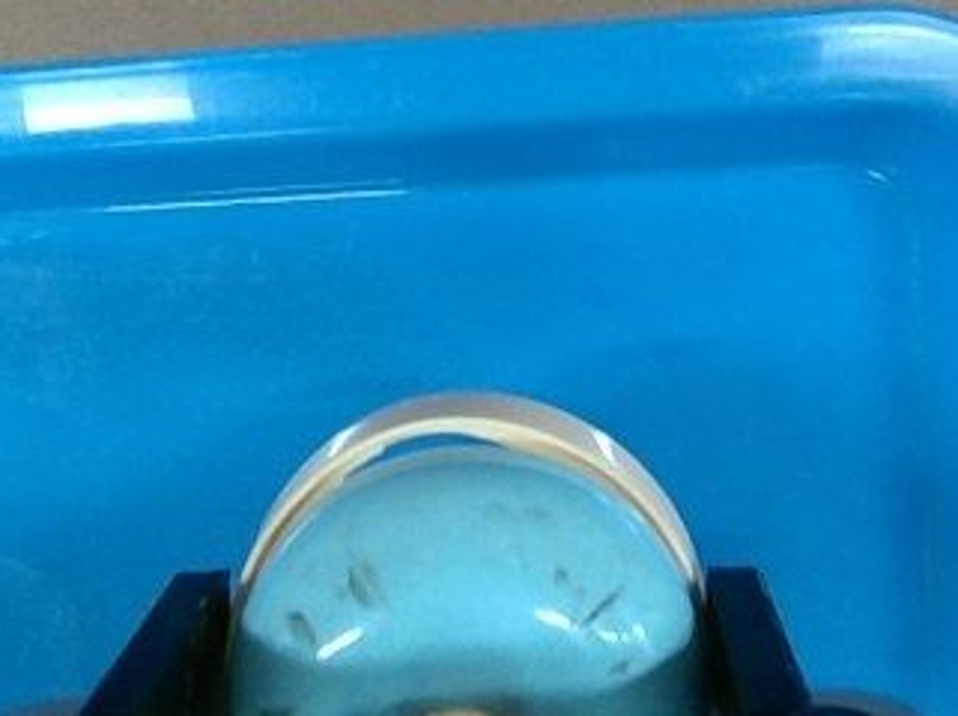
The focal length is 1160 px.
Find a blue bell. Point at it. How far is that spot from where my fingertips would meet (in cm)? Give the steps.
Where the fingertips would meet: pixel (465, 615), depth ≈ 16.4 cm
Blue bell: pixel (470, 654), depth ≈ 11.9 cm
Forward = object depth − fingertip depth = 11.9 − 16.4 = -4.5 cm
Right of the fingertips ≈ 0.3 cm
Down from the fingertips ≈ -1.2 cm
Straight-line distance = √(forward² + right² + down²) = √((-4.5)² + 0.3² + (-1.2)²) = 4.7 cm
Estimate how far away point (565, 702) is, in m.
0.120
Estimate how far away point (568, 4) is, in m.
0.198
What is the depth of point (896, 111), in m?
0.165
